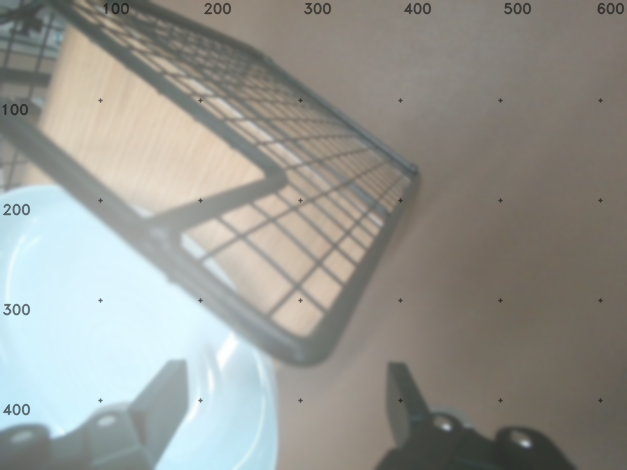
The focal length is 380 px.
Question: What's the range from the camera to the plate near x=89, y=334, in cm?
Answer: 19.2 cm

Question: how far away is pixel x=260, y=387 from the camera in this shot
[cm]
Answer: 16.2 cm

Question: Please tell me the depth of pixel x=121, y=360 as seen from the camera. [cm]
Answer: 19.1 cm

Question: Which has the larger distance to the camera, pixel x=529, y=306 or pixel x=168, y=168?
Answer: pixel x=529, y=306

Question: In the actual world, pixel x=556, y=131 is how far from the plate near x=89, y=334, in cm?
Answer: 30.4 cm

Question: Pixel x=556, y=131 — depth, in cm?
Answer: 24.7 cm

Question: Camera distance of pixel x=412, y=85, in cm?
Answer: 26.7 cm

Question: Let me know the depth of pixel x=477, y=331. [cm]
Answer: 29.8 cm

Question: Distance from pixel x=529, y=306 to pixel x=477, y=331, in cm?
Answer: 4.2 cm

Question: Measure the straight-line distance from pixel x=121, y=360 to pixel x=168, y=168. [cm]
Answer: 10.5 cm

